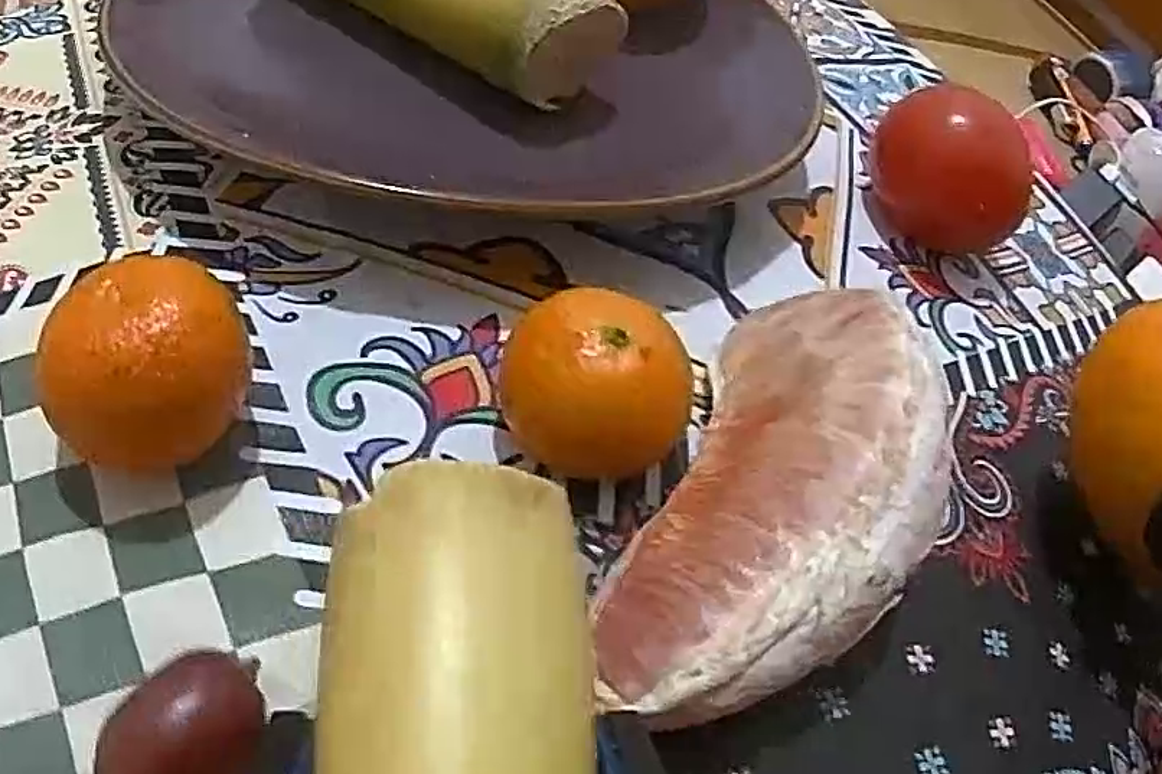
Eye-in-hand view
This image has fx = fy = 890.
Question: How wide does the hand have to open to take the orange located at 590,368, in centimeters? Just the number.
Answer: 3.2

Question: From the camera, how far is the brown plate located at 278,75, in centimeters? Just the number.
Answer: 20.2

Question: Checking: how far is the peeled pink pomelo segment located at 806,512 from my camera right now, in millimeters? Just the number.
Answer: 127

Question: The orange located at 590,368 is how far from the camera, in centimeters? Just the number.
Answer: 14.1

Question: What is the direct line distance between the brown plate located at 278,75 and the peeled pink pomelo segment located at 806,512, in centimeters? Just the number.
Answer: 16.6

